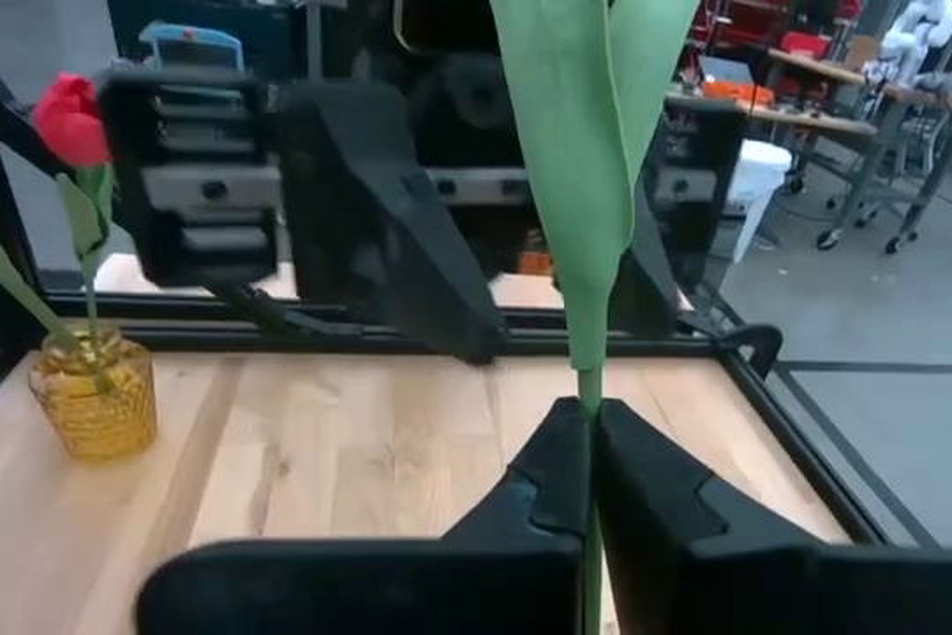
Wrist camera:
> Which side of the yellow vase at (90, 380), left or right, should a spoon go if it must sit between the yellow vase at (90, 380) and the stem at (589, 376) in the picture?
Right.
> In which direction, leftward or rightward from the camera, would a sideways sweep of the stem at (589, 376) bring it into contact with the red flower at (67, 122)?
Leftward.
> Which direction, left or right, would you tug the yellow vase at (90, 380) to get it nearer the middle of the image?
Right.
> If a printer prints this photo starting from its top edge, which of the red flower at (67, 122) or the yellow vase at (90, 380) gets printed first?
The red flower.
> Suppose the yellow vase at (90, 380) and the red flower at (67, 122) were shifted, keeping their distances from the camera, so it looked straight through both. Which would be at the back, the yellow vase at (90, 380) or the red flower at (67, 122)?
The yellow vase.
